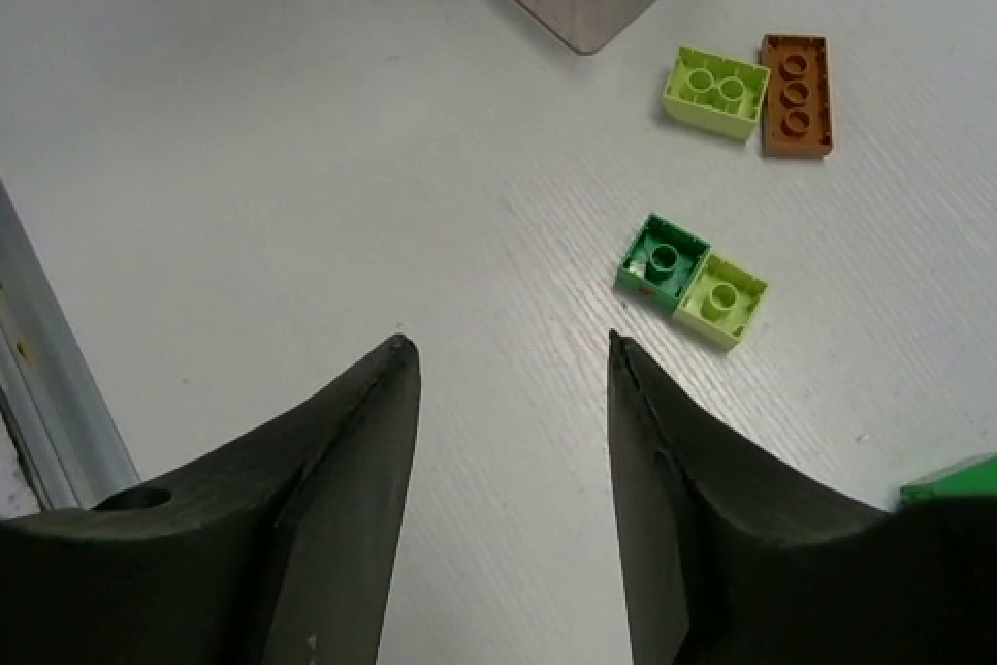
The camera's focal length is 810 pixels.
How wide is the orange lego from the gripper's point of view? (in mm) 30
Estimate the camera's range to the orange lego. (in mm) 407
